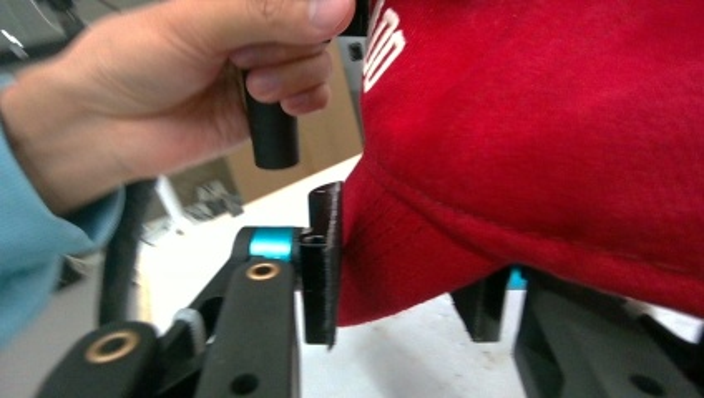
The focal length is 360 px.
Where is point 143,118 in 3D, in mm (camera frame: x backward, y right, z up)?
(-153, -88, 34)

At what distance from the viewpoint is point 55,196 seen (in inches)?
6.24

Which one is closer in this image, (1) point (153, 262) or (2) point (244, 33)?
(2) point (244, 33)

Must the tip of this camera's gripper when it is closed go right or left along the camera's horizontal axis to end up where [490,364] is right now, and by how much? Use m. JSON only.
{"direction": "right", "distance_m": 0.068}

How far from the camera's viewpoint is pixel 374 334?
0.793 ft

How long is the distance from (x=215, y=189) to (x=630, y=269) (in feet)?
7.468

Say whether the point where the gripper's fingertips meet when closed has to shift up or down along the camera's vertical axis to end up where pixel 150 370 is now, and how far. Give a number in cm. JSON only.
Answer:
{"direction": "down", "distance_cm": 1.8}

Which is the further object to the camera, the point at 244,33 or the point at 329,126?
the point at 329,126

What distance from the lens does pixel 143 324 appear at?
0.057 metres

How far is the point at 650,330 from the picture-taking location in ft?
0.199

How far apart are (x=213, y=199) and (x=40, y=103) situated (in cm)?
208.8

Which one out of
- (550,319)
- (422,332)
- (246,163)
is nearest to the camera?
(550,319)

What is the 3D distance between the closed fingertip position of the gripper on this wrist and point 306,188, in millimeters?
437

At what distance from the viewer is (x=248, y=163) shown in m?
1.900

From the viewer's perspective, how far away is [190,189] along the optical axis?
216.9cm

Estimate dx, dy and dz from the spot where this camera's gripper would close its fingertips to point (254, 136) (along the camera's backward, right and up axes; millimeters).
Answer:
(-62, -56, 36)

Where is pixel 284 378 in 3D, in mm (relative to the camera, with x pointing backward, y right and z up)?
(-47, -9, -24)

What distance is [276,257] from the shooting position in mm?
81

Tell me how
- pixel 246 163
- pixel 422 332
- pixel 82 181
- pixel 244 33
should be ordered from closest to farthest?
pixel 244 33 → pixel 82 181 → pixel 422 332 → pixel 246 163

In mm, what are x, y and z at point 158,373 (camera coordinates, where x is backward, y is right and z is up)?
(-54, -29, -27)

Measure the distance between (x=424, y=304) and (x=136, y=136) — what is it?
0.202 m

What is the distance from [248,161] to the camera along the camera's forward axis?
1.896 metres

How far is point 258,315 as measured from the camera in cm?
5.9

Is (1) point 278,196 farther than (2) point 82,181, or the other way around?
(1) point 278,196

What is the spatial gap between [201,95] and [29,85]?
6.2 cm

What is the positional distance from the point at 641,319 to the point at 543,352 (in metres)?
0.017

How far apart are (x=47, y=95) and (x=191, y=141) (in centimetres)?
5.4
